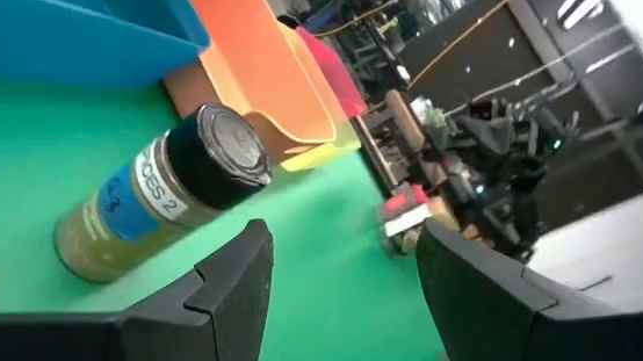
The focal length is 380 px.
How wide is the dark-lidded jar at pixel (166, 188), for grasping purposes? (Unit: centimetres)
approx. 4.2 centimetres
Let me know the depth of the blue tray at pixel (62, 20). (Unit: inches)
approx. 7.5 inches
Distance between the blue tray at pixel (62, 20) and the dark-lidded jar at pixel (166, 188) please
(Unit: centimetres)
approx. 11.3 centimetres
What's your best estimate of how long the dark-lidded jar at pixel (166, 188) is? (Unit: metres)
approx. 0.116 metres
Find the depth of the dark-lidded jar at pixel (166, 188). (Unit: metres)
approx. 0.159 metres
